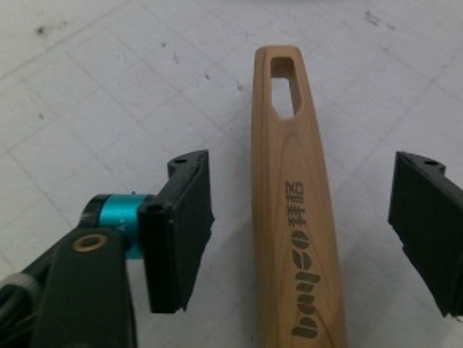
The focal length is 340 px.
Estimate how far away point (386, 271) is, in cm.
11.1
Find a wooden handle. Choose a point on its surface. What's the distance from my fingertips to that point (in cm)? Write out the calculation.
Where the fingertips would meet: pixel (298, 182), depth ≈ 11.4 cm
Wooden handle: pixel (302, 321), depth ≈ 8.3 cm
Ahead = object depth − fingertip depth = 8.3 − 11.4 = -3.1 cm
Right of the fingertips ≈ -0.1 cm
Down from the fingertips ≈ 3.2 cm
Total distance = √(ahead² + right² + down²) = √((-3.1)² + (-0.1)² + 3.2²) = 4.5 cm
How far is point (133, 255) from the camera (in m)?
0.073
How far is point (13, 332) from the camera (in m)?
0.061
